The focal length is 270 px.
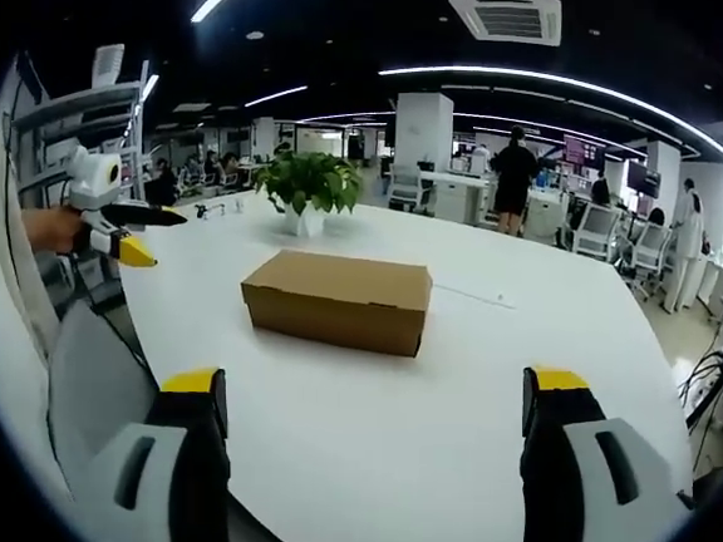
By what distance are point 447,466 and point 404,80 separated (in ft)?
18.730

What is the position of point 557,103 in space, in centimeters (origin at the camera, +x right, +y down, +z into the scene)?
(390.0, -330.4, 337.0)

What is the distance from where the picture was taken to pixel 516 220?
8.108ft

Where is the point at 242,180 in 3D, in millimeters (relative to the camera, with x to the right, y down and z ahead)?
(-2638, -1966, 5176)

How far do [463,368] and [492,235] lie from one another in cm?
78.8

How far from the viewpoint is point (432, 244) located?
86.5 cm

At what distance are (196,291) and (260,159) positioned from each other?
5.998 metres

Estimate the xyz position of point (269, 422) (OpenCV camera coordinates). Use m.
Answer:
(-0.115, 0.187, 0.274)

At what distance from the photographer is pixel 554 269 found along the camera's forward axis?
0.692m

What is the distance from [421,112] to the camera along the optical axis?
15.831 ft

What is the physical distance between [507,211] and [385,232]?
7.115 ft

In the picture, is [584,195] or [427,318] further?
[584,195]

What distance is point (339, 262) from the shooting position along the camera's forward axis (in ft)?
1.609

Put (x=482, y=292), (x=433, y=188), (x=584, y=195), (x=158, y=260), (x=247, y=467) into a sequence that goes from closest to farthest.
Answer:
(x=247, y=467) → (x=482, y=292) → (x=158, y=260) → (x=584, y=195) → (x=433, y=188)

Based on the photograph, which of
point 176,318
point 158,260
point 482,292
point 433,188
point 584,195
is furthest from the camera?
point 433,188

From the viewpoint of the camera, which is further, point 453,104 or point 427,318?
point 453,104

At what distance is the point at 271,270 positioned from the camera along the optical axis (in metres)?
0.451

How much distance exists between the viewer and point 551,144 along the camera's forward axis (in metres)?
4.414

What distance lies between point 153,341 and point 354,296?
1.268 ft

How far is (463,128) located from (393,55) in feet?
9.675

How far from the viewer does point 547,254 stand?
813mm

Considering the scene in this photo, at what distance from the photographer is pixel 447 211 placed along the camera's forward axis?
3154 mm

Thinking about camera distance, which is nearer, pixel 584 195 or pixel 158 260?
pixel 158 260
